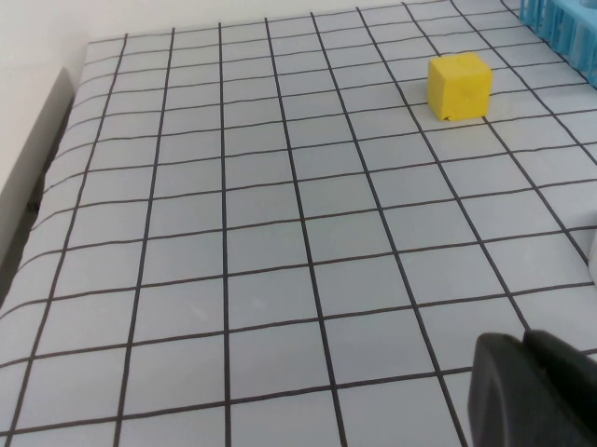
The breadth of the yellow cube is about 50 millimeters.
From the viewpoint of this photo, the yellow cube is 430 millimeters away.
